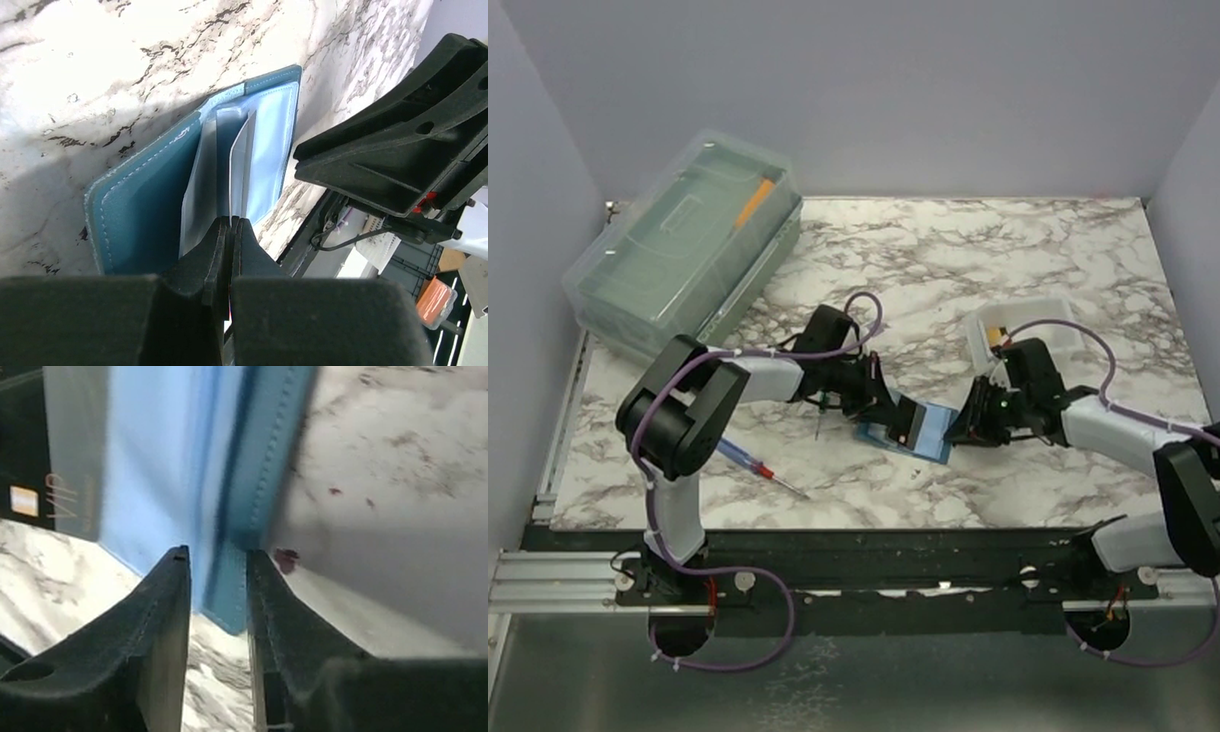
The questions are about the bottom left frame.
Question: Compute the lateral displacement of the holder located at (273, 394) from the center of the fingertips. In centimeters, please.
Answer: right by 1.3 cm

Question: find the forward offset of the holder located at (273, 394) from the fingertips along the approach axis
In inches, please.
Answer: 0.7 in

